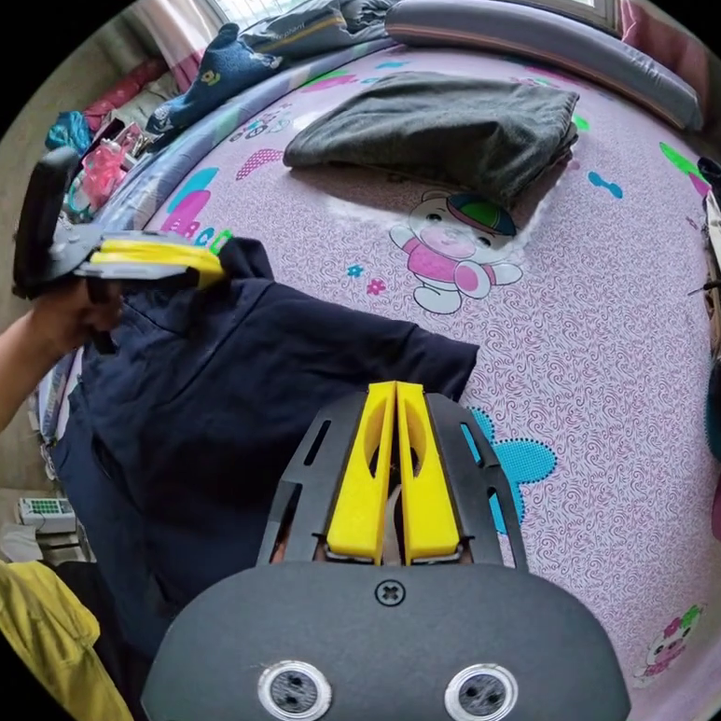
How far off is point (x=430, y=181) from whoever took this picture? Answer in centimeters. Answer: ~24.5 centimeters
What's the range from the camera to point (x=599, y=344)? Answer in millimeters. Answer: ~167 millimeters
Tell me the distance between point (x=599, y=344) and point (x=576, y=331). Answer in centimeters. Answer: ~2.4 centimeters
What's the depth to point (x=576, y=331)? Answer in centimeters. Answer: ~17.6 centimeters
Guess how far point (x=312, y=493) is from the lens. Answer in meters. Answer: ~0.068 meters
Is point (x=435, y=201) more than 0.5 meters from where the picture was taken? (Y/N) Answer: N
